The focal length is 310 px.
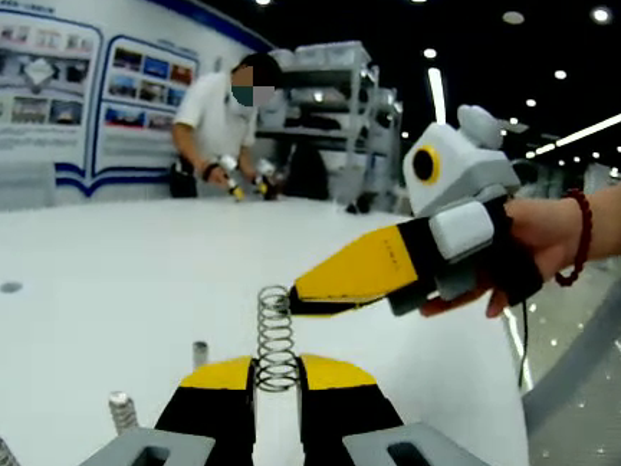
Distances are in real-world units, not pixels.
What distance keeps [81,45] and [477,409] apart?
8.269ft

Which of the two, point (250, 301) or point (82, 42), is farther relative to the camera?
point (82, 42)

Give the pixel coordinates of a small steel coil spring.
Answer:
(273, 318)

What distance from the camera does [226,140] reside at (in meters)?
1.465

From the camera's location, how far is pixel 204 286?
1.435 feet

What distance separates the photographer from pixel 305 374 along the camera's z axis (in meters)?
0.094

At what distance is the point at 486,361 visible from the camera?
1.019 ft

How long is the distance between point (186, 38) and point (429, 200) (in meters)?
2.873

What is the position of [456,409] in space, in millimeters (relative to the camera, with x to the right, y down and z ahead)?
(144, 167, 231)

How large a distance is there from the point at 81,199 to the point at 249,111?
141.6cm

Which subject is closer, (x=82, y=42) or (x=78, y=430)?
(x=78, y=430)

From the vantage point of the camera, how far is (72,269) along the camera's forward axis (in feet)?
1.241

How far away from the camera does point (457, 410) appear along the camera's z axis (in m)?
0.229

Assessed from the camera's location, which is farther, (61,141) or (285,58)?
(285,58)

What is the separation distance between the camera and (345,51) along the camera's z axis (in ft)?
7.156

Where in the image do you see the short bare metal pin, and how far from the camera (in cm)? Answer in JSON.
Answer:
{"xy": [200, 351], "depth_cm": 19.9}

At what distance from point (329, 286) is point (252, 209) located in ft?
3.827

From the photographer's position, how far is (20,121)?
1.157 metres

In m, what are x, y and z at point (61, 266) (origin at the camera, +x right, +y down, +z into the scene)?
(-0.404, 0.064, 0.376)
